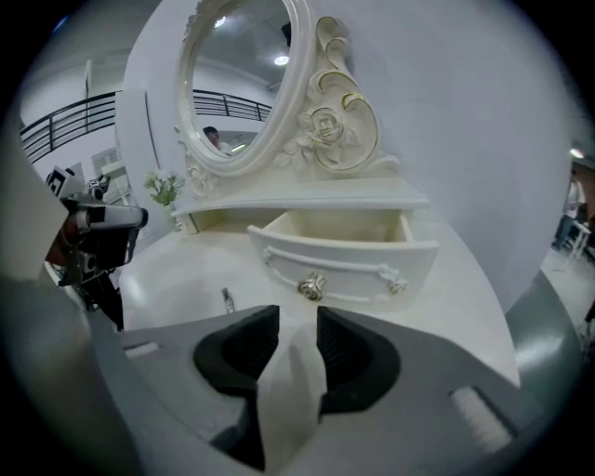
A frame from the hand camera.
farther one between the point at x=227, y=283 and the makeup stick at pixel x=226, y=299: point at x=227, y=283
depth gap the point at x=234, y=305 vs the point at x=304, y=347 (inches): 2.0
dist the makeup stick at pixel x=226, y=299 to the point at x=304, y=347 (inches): 4.7
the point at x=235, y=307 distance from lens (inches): 6.3
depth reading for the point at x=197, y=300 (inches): 6.8
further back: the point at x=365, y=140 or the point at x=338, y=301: point at x=365, y=140
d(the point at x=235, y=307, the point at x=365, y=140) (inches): 12.6
